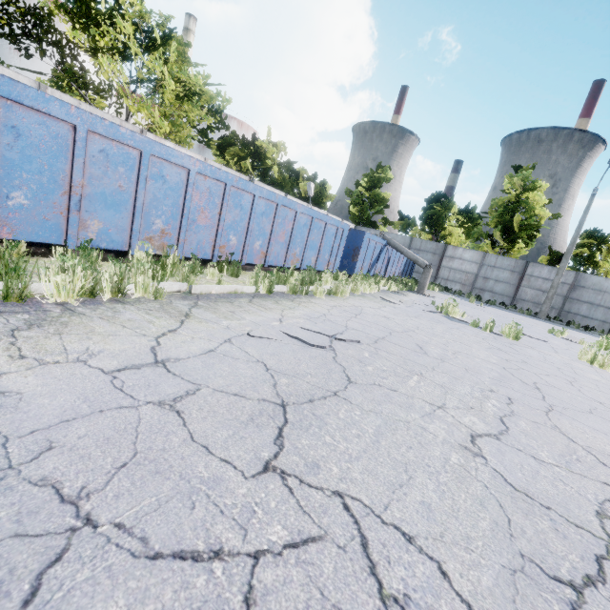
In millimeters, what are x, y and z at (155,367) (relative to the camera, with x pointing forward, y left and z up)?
(2492, 1219, -510)

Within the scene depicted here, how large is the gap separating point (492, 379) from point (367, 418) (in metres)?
2.96

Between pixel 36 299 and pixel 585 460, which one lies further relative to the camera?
pixel 36 299

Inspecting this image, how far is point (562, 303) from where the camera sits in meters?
21.6

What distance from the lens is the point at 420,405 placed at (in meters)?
3.04

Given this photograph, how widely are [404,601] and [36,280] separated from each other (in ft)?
15.5

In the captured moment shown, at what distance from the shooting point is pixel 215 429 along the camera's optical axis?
195 centimetres

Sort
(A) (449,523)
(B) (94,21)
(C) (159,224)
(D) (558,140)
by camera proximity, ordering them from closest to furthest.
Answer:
(A) (449,523), (C) (159,224), (B) (94,21), (D) (558,140)

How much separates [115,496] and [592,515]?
2.92m

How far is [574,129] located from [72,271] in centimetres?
11014

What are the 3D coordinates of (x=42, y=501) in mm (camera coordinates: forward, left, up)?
(1259, 1084, -812)

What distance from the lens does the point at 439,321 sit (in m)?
8.64

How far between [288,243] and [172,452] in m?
8.57

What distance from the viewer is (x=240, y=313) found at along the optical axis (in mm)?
4582

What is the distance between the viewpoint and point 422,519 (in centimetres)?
166

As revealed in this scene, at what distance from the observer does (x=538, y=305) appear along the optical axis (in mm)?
22406

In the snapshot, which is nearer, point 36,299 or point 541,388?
point 36,299

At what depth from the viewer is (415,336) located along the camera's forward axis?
5961 millimetres

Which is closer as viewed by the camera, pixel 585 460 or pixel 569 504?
pixel 569 504

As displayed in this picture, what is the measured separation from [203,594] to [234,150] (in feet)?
63.9

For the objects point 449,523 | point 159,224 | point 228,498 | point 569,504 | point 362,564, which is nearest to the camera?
point 362,564

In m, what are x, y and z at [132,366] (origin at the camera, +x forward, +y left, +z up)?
(2.42, 1.37, -0.49)

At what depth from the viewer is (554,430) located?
3262 mm
